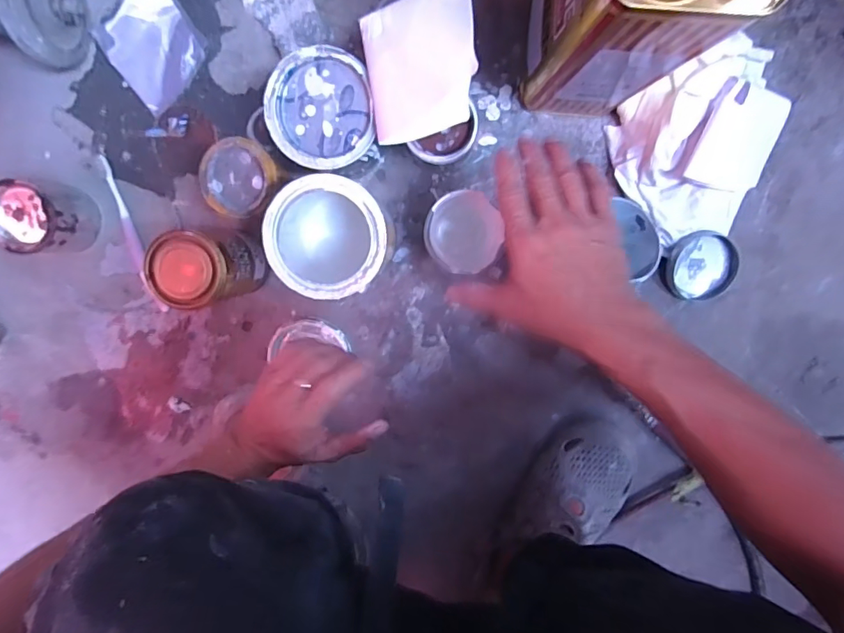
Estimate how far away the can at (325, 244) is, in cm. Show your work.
Endpoints: (261, 235), (388, 235)
True size ≈ 12.8 cm
Size in the image = 388 − 261 = 127 px
Focal length ≈ 480 px
Distance from the camera = focal length × true size ÷ size in the image = 480 × 12.8 ÷ 127 = 48.4 cm
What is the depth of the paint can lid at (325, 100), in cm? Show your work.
Endpoints: (318, 44), (318, 170)
True size ≈ 11.0 cm
Size in the image = 170 − 44 = 126 px
Distance from the camera = focal length × true size ÷ size in the image = 480 × 11.0 ÷ 126 = 41.9 cm
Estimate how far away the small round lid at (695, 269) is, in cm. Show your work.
Endpoints: (663, 266), (739, 266)
True size ≈ 8.6 cm
Size in the image = 739 − 663 = 76 px
Distance from the camera = focal length × true size ÷ size in the image = 480 × 8.6 ÷ 76 = 54.3 cm
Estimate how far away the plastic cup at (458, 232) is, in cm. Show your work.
Endpoints: (463, 189), (463, 275)
True size ≈ 8.8 cm
Size in the image = 275 − 189 = 86 px
Distance from the camera = focal length × true size ÷ size in the image = 480 × 8.8 ÷ 86 = 49.1 cm
